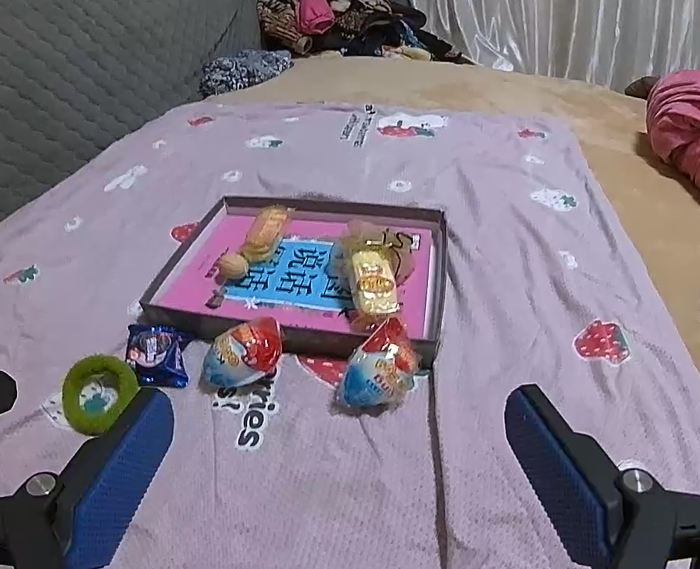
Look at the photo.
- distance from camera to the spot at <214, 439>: 13 in
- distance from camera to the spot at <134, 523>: 10 in
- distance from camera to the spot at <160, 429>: 4 in
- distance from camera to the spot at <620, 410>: 12 in
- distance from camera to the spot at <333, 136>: 32 in
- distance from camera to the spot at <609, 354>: 14 in
